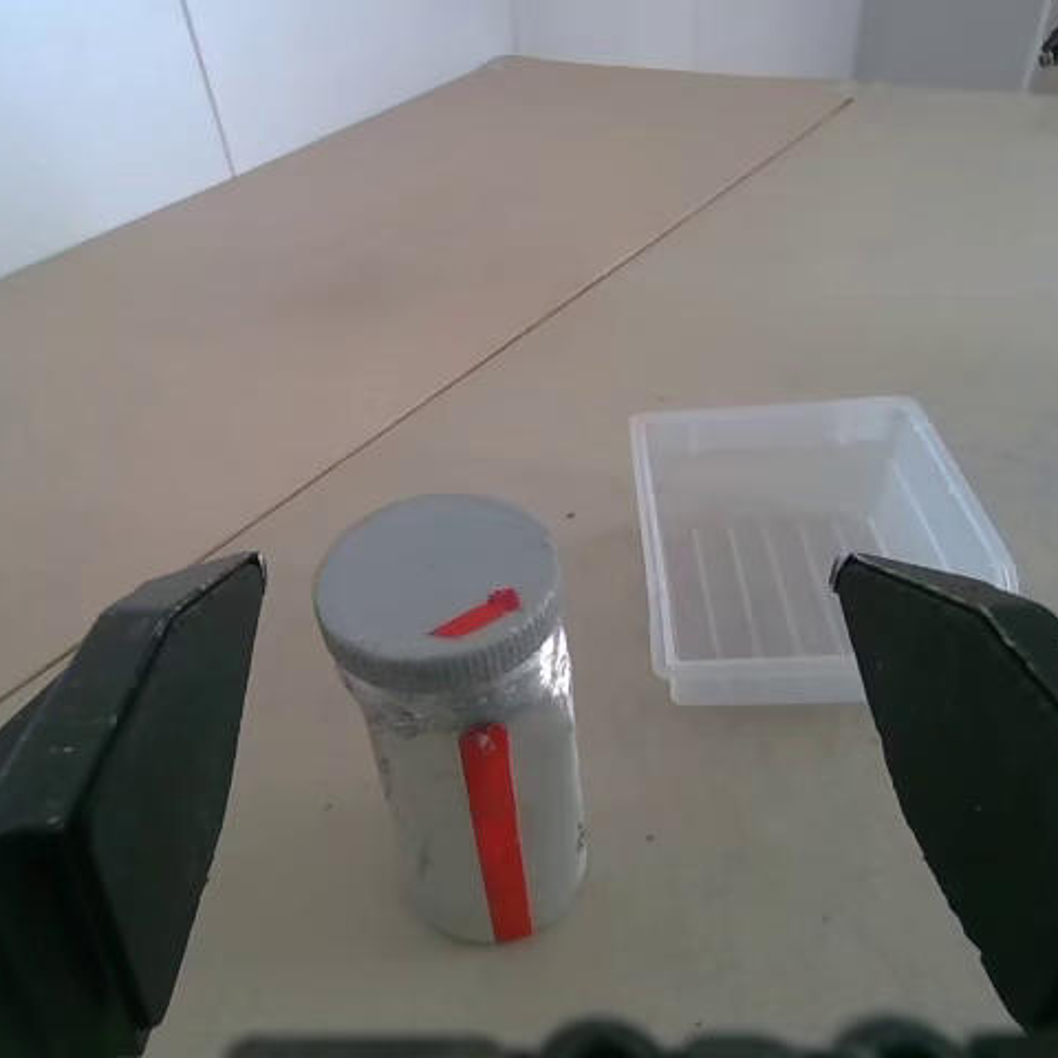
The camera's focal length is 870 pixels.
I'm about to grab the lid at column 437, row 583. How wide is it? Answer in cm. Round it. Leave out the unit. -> 5
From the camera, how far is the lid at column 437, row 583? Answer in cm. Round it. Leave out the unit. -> 17
